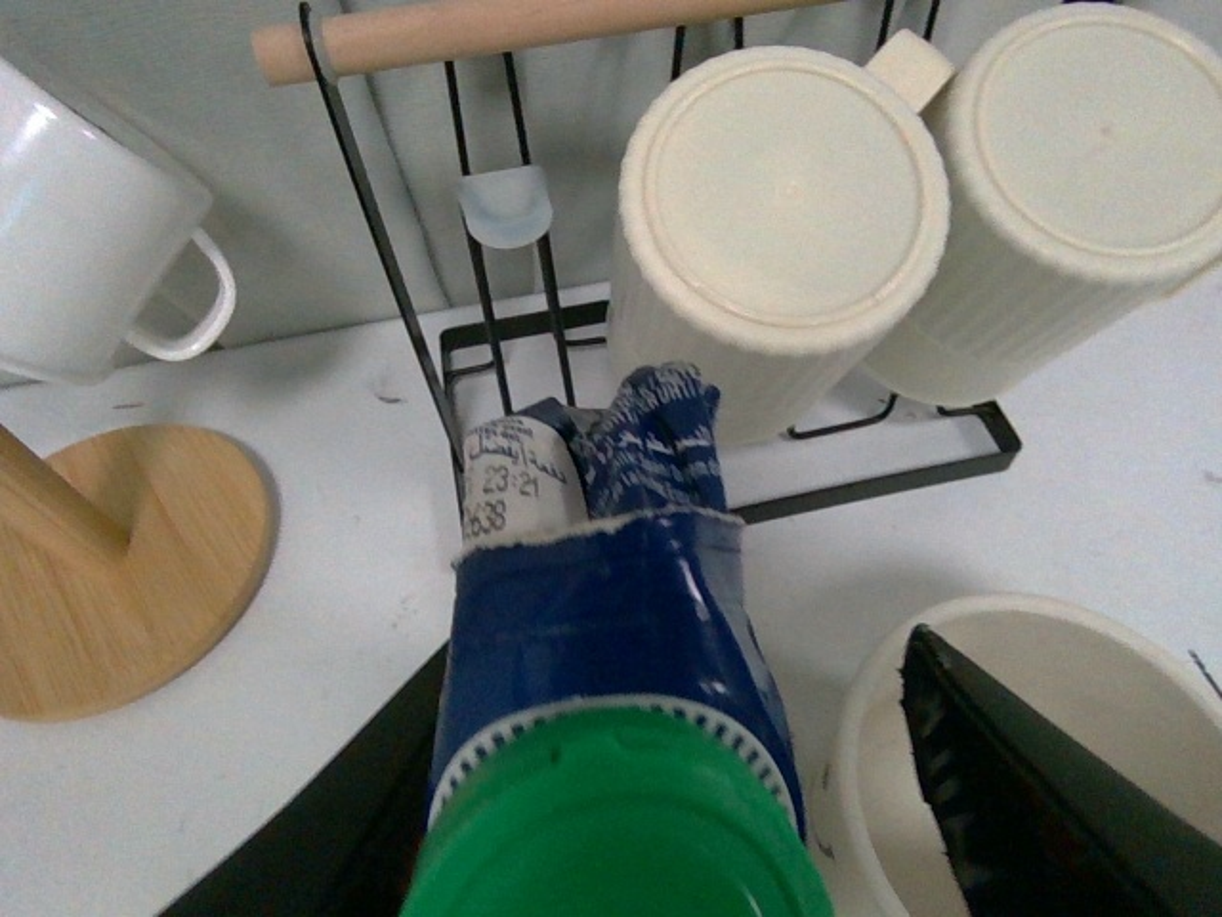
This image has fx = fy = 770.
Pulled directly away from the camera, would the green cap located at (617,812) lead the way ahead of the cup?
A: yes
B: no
B: no
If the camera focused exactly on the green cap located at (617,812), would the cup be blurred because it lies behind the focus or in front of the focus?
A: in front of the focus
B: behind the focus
B: behind the focus
